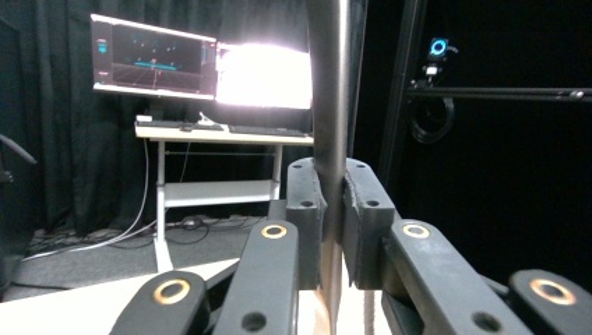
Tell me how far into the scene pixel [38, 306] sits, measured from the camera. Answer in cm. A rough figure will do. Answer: Pixel [38, 306] has a depth from the camera of 41 cm.
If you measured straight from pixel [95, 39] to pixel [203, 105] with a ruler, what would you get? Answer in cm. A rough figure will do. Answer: The distance from pixel [95, 39] to pixel [203, 105] is 64 cm.
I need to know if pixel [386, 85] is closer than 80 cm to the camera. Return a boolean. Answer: false
